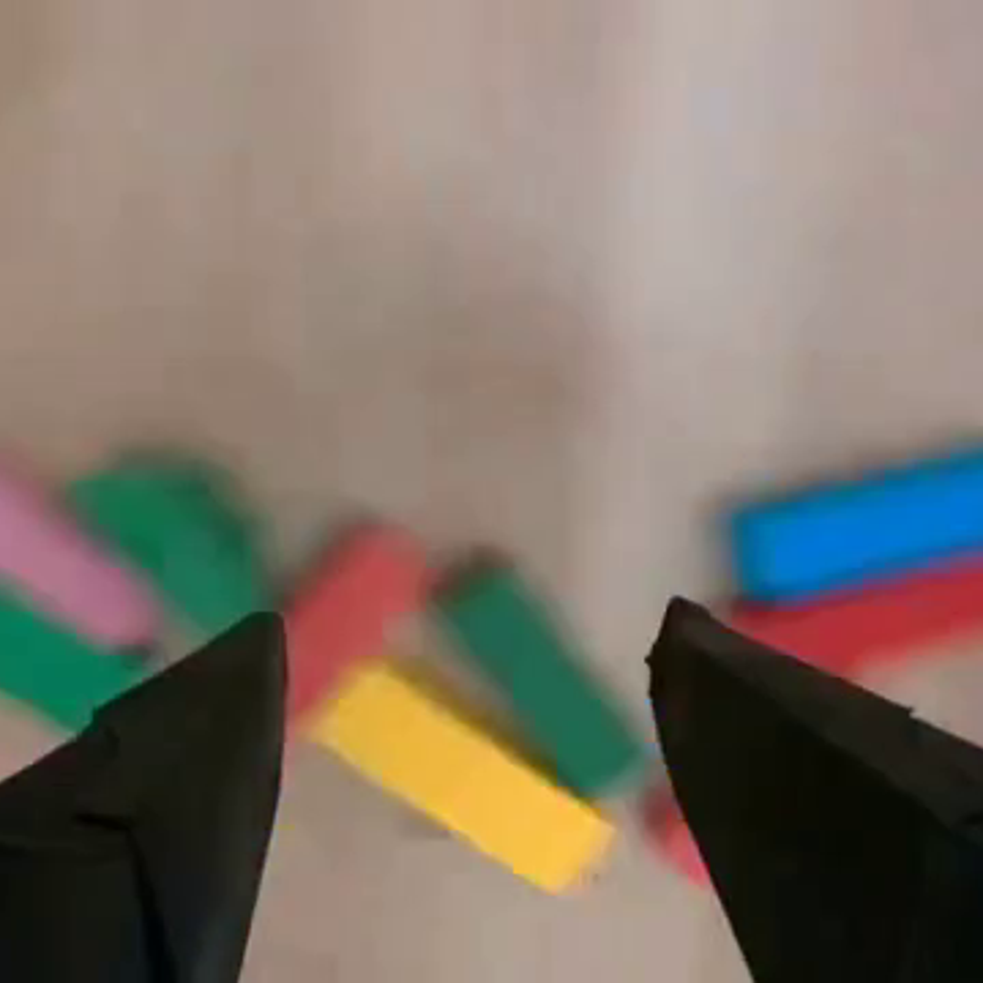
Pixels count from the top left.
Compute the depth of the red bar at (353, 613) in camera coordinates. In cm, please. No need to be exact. 24 centimeters
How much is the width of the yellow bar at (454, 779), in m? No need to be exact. 0.03 meters
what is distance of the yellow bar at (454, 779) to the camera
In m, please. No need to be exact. 0.25 meters
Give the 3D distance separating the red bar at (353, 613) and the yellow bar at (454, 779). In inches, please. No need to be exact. 2 inches
